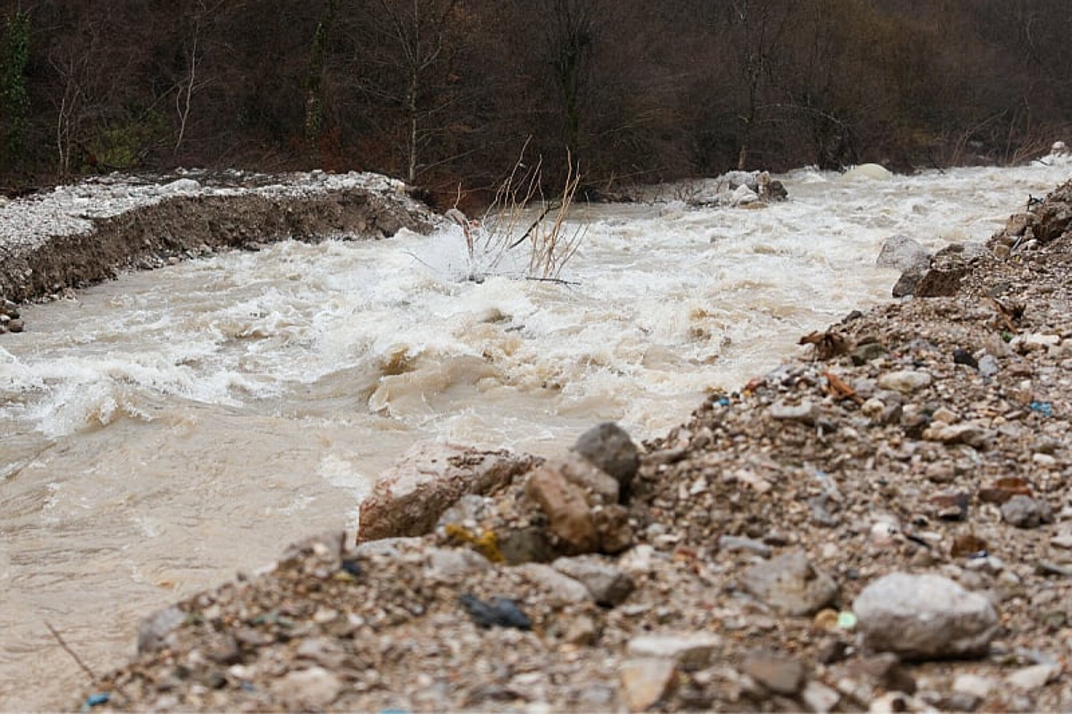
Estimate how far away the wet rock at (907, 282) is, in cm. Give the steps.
Edges: (914, 270), (898, 298)
Real size ~ 28.2 cm
Size in the image = sqrt((914 - 898)**2 + (298 - 270)**2) = 32 px
Focal length ~ 1010 px
Depth = focal length * real size / size in the image = 1010 * 28.2 / 32 = 890.1 cm
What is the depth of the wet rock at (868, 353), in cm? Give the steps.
Edges: (851, 361), (884, 346)
Real size ~ 17.0 cm
Size in the image = sqrt((884 - 851)**2 + (361 - 346)**2) = 36 px
Depth = focal length * real size / size in the image = 1010 * 17.0 / 36 = 476.9 cm
